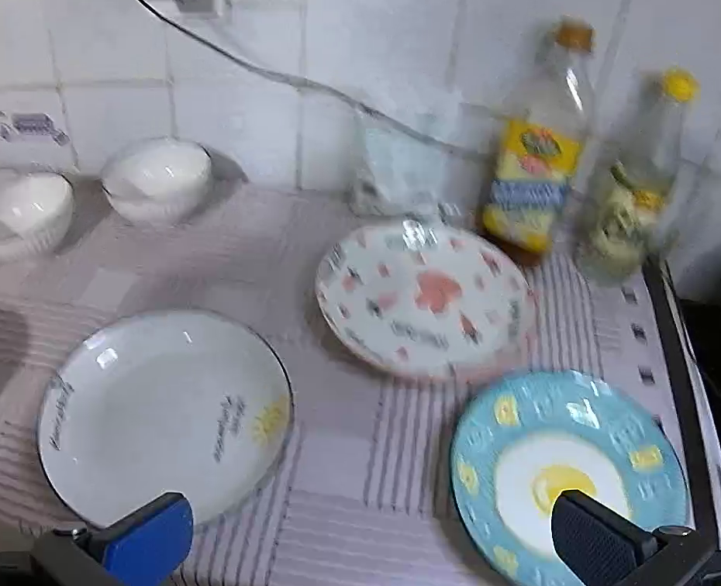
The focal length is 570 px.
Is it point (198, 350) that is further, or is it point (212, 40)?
point (212, 40)

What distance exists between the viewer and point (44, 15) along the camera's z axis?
549 millimetres

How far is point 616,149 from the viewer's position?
1.877ft

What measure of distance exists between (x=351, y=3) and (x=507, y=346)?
1.160 feet

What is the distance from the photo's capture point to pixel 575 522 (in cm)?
11.3

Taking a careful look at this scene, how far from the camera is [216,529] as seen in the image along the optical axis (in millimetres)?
368

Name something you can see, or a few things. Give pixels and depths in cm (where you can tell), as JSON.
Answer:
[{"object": "sun drawing", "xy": [270, 424], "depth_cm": 41.8}, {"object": "pink-patterned plate", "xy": [426, 298], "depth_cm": 54.3}, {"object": "blue fried-egg plate", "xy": [565, 479]}]

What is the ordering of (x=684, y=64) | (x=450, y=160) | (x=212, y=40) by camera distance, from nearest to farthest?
(x=684, y=64) → (x=212, y=40) → (x=450, y=160)

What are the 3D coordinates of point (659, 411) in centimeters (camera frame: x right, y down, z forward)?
(27.2, 10.1, 47.8)

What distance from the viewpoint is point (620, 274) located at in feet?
1.879

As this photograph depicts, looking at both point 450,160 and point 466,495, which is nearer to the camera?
point 466,495

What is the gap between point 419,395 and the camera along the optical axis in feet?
1.531

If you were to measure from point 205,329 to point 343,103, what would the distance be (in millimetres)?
284

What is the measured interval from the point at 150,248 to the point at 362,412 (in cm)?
29.2

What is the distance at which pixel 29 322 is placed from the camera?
19.76 inches

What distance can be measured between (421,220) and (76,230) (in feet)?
1.246

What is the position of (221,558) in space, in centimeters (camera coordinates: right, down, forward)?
(-9.4, 17.4, 35.4)

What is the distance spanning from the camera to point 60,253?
22.64 inches
